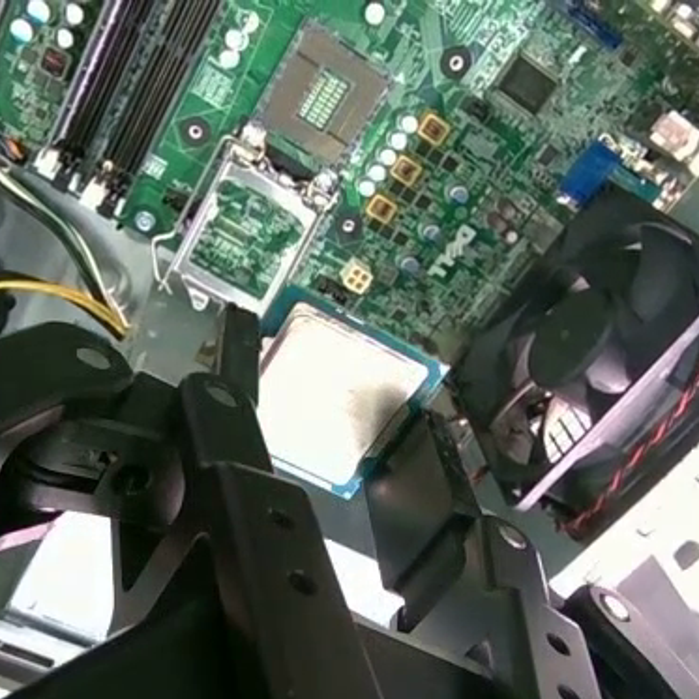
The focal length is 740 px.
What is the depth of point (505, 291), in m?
0.339
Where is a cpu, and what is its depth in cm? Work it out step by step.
Location: (347, 392)
Endpoints: (288, 467), (360, 333)
Size in pixels = √((360 - 288)² + (467 - 333)²) = 152 px
Physical size ≈ 3.2 cm
Depth = focal length × physical size / size in pixels = 740 × 3.2 / 152 = 15.6 cm
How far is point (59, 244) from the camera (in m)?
0.335
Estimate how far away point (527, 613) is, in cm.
9.9
